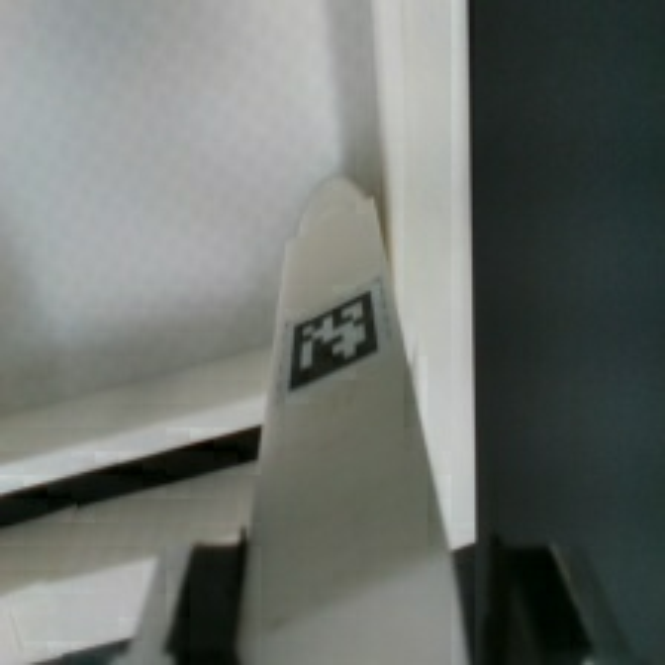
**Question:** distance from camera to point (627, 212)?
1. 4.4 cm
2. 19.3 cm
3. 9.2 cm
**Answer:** 2. 19.3 cm

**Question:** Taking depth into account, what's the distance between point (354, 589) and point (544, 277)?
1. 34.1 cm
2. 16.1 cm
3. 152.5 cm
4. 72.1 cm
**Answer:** 2. 16.1 cm

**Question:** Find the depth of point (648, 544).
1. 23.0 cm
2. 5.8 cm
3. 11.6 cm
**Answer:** 1. 23.0 cm

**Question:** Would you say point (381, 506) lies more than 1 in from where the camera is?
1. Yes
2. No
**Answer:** 1. Yes

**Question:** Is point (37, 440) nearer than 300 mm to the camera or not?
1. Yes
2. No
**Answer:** 1. Yes

